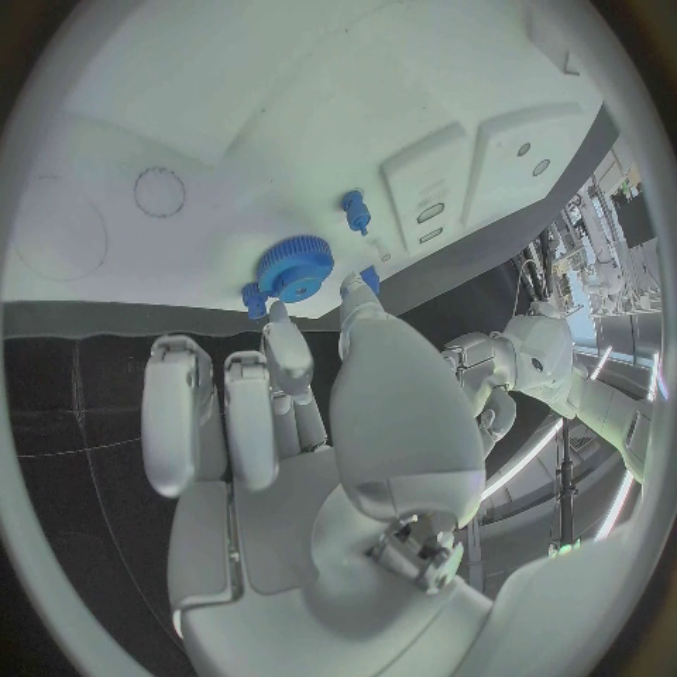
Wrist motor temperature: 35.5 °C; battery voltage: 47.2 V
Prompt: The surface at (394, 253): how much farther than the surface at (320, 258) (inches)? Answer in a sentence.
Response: The camera's distance to the surface at (394, 253) is greater than its distance to the surface at (320, 258) by 2.4 inches.

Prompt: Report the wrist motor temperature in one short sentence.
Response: The wrist motor temperature is 35.5 °C.

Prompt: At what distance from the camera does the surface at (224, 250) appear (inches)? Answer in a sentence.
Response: From the lens, the surface at (224, 250) is about 4.0 inches away.

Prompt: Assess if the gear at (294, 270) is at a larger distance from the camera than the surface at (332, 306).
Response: No.

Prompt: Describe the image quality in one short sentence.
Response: The image has strong fisheye distortion with dark, rounded edges and a slightly soft look.

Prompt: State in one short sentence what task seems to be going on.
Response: A robot hand seems to be handling small plastic parts on a pale work surface.

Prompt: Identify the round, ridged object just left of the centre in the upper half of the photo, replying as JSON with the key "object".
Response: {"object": "blue gear"}

